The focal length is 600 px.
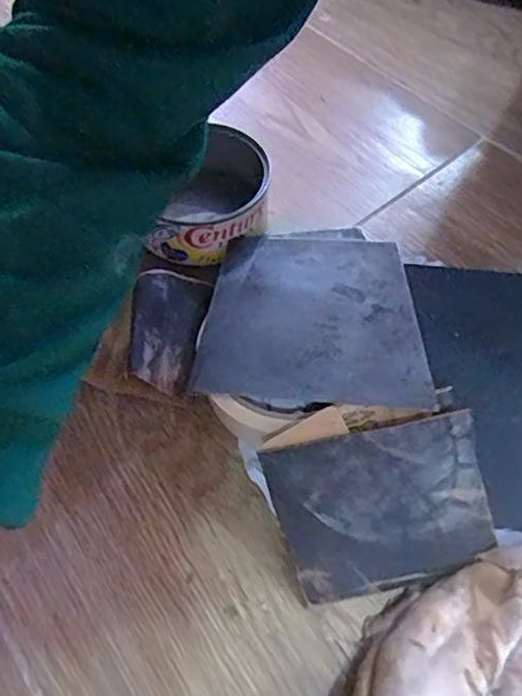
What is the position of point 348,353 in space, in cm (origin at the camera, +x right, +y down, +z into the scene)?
(4.2, 0.1, 29.1)

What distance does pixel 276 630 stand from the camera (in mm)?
267

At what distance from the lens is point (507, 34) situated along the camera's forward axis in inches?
18.79

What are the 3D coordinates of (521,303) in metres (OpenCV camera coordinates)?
(0.143, -0.026, 0.334)

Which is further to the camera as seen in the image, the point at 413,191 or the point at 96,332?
the point at 413,191

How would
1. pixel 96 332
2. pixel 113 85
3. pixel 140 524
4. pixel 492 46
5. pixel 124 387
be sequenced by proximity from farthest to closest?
1. pixel 492 46
2. pixel 124 387
3. pixel 140 524
4. pixel 96 332
5. pixel 113 85

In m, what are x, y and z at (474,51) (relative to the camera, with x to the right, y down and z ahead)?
(0.173, -0.241, 0.472)

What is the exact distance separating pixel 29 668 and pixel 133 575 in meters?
0.051

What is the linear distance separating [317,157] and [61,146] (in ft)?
0.726

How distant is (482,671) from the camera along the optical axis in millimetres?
238

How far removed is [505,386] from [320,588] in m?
0.133

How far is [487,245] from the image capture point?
37.6 cm

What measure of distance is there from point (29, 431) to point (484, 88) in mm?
409

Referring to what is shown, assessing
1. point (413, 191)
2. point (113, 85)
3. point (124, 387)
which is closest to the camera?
point (113, 85)

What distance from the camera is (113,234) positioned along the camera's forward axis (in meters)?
0.252

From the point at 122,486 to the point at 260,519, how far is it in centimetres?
6.7

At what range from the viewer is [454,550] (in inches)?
10.67

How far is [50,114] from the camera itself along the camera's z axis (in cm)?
22.2

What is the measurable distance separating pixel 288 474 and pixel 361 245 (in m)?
0.134

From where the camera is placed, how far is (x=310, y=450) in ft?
0.845

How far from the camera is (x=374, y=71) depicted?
45.9 centimetres

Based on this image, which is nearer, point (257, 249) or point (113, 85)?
point (113, 85)

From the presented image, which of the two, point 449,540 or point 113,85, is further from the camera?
point 449,540
